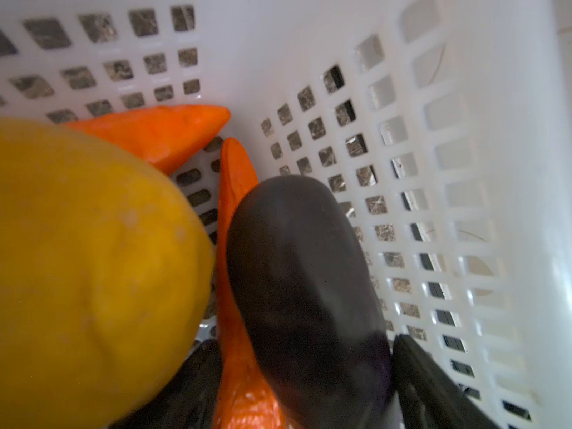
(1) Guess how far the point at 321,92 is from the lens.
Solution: 0.080 m
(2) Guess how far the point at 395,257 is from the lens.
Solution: 0.088 m
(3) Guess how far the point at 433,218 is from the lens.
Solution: 0.069 m
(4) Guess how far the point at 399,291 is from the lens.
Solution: 0.091 m
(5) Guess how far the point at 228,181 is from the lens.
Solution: 0.103 m
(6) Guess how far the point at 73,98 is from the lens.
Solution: 0.078 m
